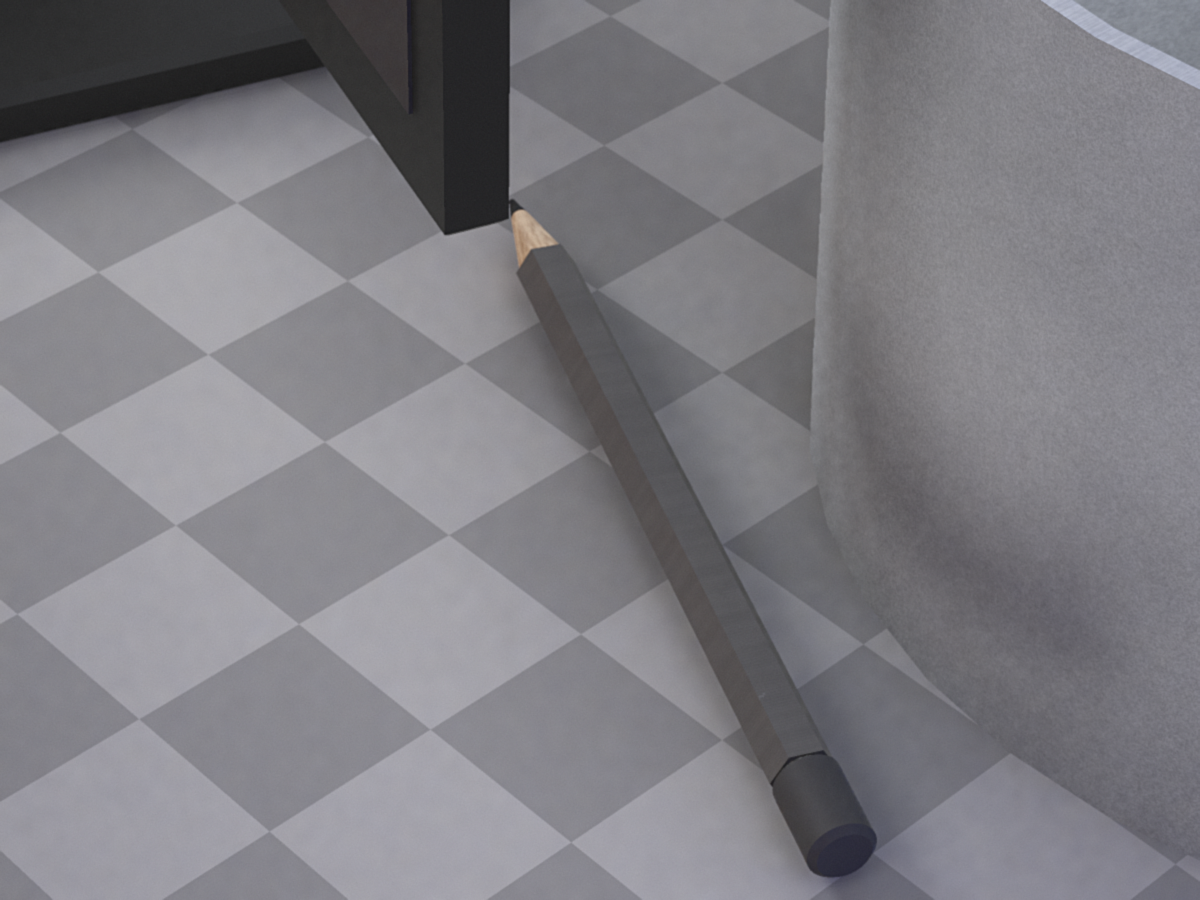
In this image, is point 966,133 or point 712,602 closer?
point 966,133

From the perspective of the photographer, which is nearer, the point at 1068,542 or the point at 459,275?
the point at 1068,542

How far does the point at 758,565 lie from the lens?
0.47 meters

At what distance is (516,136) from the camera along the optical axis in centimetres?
55.1

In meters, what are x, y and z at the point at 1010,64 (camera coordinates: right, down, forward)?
(0.047, -0.045, 0.383)

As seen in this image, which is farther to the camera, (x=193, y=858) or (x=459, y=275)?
(x=459, y=275)

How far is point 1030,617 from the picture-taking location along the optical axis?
42.7 cm

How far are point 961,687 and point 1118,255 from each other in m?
0.09

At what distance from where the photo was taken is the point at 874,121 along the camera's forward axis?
42.2cm

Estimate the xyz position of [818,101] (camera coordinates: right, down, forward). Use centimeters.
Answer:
(3.7, -5.9, 56.1)

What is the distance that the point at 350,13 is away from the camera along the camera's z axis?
38.5cm

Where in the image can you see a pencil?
(695, 563)

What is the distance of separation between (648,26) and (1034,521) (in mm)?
186

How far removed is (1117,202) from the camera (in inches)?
14.90

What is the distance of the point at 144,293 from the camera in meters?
0.52

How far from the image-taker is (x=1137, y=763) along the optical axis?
42.6 cm

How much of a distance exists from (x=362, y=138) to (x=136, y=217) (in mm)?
42

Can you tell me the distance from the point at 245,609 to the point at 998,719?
0.346 feet
